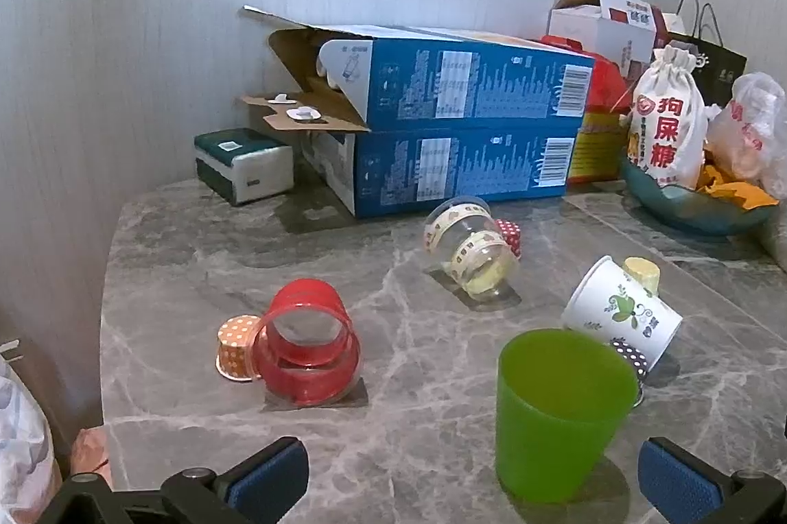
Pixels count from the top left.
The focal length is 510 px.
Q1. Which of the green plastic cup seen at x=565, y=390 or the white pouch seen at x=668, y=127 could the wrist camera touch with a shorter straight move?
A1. The green plastic cup

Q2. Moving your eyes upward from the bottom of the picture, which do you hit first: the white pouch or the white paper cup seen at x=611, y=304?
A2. The white paper cup

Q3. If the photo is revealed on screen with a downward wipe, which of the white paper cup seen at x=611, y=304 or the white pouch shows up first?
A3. The white pouch

